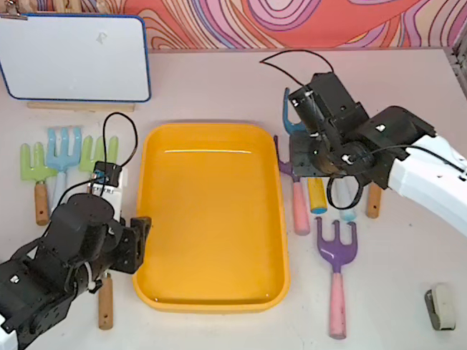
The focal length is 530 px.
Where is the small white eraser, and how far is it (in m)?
(441, 310), 0.827 m
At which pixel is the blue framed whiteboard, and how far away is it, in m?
(98, 59), 0.994 m
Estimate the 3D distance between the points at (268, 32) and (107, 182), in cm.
67.6
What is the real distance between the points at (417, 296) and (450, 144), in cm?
44.3
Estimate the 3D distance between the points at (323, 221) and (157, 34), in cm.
56.4
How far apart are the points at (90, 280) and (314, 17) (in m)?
0.808
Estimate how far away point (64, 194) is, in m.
0.587
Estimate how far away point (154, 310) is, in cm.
84.4
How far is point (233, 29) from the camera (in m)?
1.222
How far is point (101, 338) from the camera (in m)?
0.832
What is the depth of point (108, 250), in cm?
67.7
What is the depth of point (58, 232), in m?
0.586
